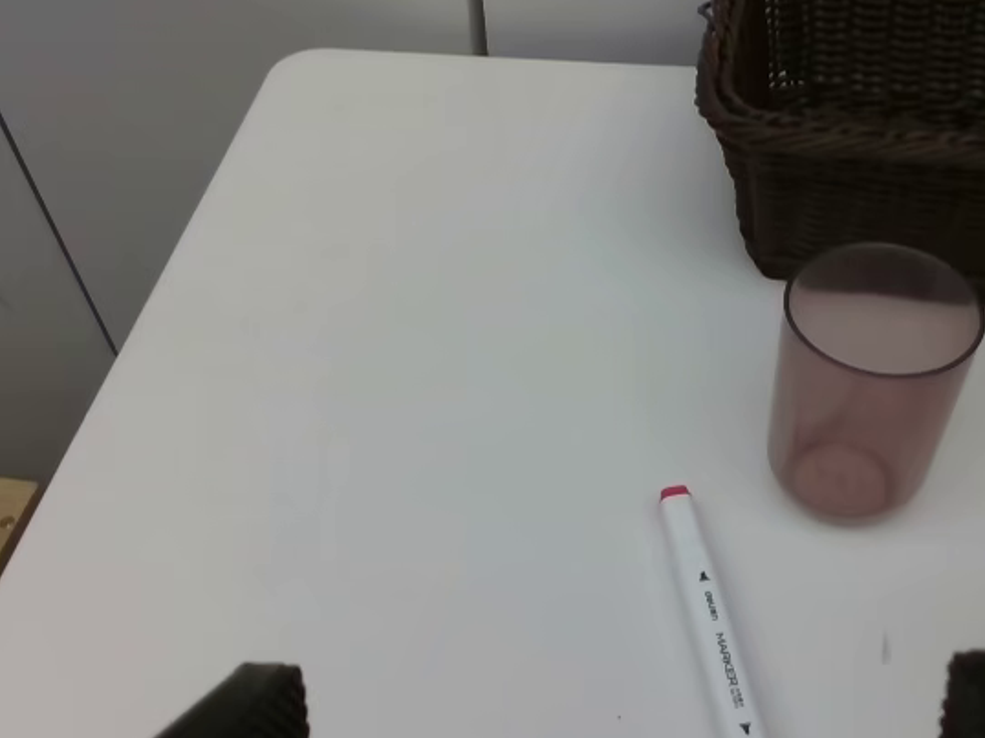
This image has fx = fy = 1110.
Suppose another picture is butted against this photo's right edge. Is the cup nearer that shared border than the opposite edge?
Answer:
Yes.
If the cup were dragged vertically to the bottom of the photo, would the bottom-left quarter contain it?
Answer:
No.
